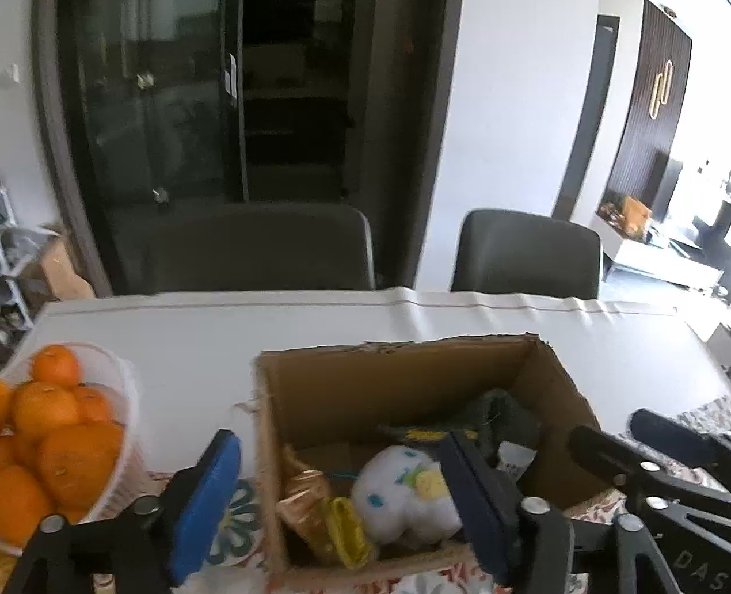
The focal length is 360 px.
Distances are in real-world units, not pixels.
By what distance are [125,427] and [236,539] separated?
162 mm

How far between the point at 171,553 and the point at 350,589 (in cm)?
25.3

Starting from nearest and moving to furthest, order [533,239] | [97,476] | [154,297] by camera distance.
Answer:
1. [97,476]
2. [154,297]
3. [533,239]

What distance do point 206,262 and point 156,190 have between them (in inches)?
41.17

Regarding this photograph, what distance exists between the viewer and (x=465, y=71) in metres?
1.03

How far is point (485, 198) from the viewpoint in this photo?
137.1cm

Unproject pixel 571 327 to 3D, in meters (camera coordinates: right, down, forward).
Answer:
(0.361, 0.041, 0.545)

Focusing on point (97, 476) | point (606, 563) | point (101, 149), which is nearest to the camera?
point (606, 563)

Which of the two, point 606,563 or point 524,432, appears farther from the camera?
point 524,432

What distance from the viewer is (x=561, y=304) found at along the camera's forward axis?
0.59m

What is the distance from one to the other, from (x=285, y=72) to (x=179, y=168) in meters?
2.05

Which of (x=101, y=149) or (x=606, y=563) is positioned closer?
(x=606, y=563)

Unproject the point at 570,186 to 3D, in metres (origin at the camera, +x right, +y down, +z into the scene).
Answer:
(1.804, -1.025, 2.655)

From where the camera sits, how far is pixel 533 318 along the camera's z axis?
549mm

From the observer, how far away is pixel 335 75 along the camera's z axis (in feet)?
8.87

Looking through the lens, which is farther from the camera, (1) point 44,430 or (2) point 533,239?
(2) point 533,239

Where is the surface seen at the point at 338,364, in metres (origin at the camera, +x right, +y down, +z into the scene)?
(-0.019, 0.048, 0.249)

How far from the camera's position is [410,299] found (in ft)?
1.78

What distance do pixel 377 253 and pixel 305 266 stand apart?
123.2cm

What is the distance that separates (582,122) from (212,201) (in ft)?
9.63

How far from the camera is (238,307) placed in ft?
1.62

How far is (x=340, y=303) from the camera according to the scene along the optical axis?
52.2 cm

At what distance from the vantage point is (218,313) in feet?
1.57
